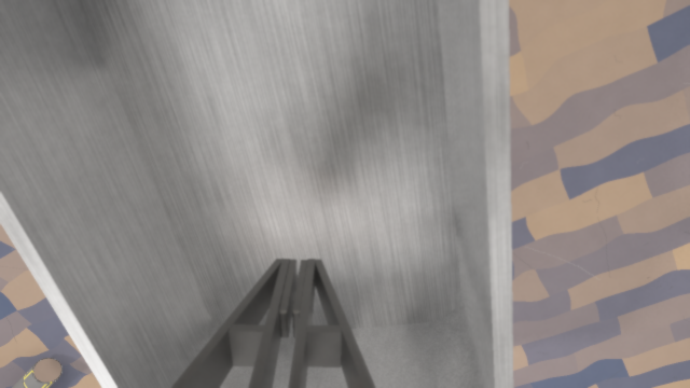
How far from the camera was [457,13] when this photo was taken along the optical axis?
74 millimetres

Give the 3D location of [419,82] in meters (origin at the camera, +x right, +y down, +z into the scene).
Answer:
(0.019, -0.029, 0.105)

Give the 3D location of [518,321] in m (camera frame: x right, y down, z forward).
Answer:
(0.059, 0.044, 0.140)

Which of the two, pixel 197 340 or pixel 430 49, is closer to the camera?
pixel 430 49

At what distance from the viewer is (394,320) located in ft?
0.460

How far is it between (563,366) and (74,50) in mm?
181

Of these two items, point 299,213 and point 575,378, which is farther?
point 575,378

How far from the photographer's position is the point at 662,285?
0.426 ft

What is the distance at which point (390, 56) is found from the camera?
103mm

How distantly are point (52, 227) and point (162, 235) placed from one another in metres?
0.039

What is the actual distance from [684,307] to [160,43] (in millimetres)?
178

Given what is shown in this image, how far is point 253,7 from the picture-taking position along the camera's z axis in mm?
100

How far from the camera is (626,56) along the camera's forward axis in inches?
4.00

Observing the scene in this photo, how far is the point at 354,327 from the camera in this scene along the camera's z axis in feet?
0.469

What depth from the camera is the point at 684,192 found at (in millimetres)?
116
